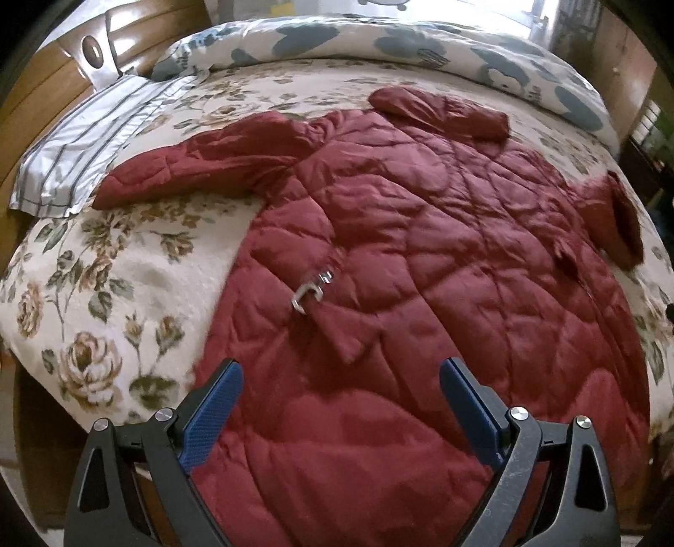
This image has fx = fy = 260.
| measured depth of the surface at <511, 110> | 13.7 inches |
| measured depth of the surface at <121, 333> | 8.7 inches |
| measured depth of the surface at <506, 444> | 2.1 inches |
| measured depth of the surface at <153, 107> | 20.5 inches |
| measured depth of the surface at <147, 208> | 12.4 inches |
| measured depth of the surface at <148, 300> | 9.4 inches |
